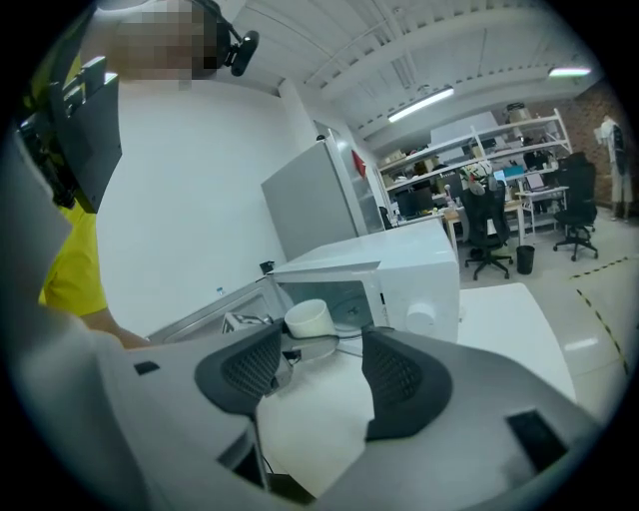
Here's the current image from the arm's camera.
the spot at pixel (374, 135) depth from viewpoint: 2.86 metres
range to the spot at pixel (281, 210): 0.87 metres
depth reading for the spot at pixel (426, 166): 2.34 metres
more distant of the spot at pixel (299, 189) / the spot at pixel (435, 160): the spot at pixel (435, 160)
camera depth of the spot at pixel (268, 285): 0.41 metres
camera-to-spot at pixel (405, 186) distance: 2.73 metres
